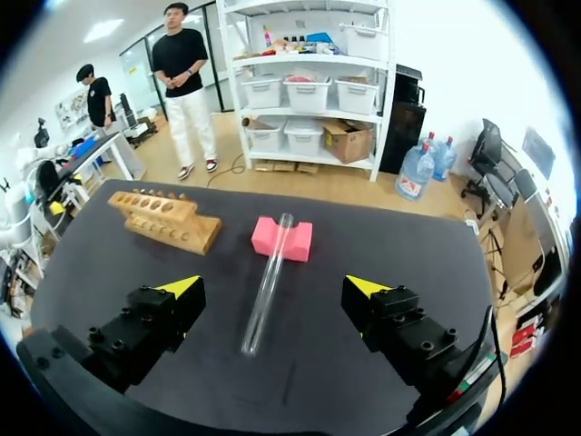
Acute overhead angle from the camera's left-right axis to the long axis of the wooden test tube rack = 11 degrees
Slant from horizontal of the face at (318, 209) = 0 degrees
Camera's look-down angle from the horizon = 50 degrees
